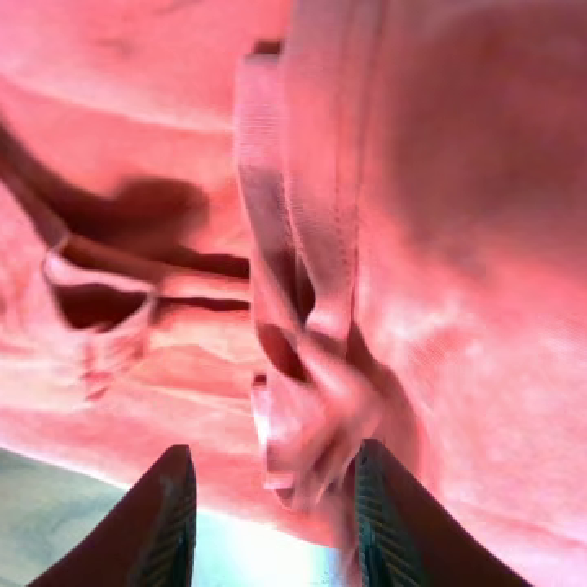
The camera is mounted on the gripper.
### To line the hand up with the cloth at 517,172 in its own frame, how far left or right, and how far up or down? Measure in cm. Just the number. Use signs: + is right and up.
5.6, 4.6

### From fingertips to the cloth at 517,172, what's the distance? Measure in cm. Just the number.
8.7

